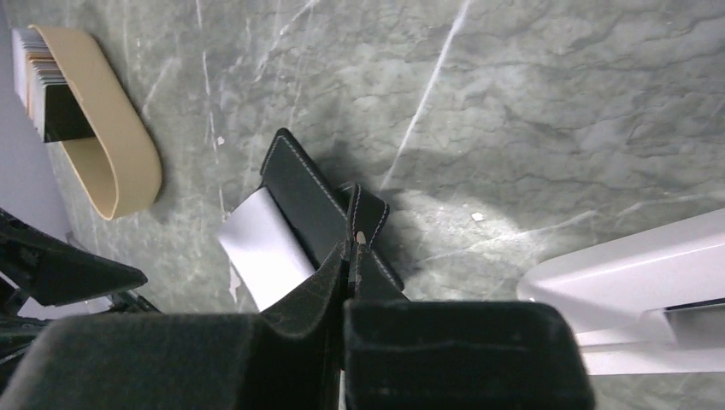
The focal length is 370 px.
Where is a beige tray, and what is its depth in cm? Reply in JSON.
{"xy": [128, 166], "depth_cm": 32.0}
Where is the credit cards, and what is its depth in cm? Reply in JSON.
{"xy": [45, 82], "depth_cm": 31.5}
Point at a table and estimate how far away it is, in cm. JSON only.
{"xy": [556, 102], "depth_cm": 13.7}
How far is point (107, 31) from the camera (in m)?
0.344
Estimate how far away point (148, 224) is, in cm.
41.9
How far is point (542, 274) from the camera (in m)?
0.142
